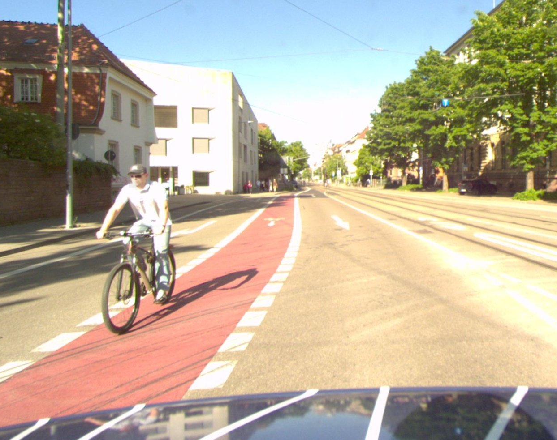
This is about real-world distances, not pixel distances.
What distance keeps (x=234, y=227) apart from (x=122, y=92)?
1706 cm

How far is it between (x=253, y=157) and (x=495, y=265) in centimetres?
6234

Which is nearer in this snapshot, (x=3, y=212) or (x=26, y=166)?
(x=3, y=212)

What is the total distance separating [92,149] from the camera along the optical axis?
25213 millimetres

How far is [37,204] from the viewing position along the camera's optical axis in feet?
61.9

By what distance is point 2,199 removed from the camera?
16.9 meters

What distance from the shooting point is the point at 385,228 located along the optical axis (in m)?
13.1

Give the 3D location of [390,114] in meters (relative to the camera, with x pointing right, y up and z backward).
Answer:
(15.73, 14.54, -53.91)

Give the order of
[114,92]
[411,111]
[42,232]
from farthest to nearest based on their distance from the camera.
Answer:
1. [411,111]
2. [114,92]
3. [42,232]

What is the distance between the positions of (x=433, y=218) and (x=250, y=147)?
48737 mm

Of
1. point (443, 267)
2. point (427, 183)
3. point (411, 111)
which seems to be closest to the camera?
point (443, 267)

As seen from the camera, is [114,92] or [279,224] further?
[114,92]

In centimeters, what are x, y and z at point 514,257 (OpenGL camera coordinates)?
(484, -82, -752)

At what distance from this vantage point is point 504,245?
893cm

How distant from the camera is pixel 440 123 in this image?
129 ft

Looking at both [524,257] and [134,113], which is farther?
[134,113]

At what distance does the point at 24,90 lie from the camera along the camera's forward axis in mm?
25563

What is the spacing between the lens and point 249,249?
35.7 ft

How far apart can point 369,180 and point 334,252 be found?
7033cm

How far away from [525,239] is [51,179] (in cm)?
1842

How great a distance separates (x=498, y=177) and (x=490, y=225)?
30870 mm

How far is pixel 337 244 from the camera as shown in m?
10.9

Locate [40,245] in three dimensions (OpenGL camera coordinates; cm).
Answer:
(-622, -60, -1362)
